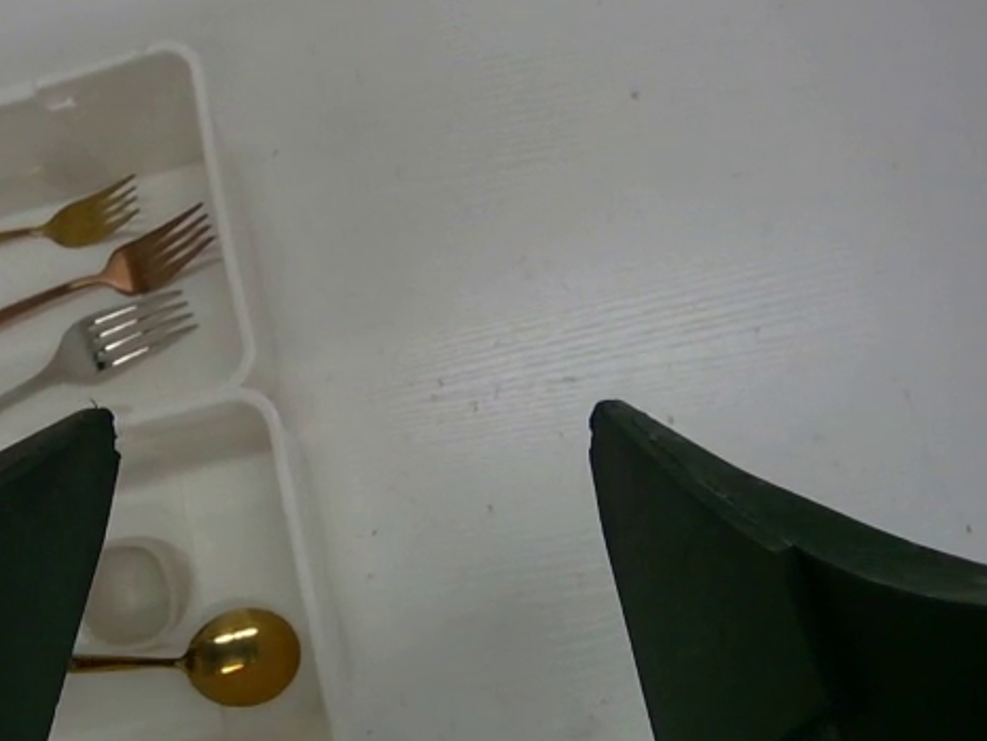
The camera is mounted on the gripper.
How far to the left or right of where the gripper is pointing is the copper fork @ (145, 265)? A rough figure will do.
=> Roughly 11 cm left.
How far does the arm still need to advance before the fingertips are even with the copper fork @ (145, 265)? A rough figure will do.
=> Estimated 19 cm.
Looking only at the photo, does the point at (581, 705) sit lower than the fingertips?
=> Yes.
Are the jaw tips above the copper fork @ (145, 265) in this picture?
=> No.
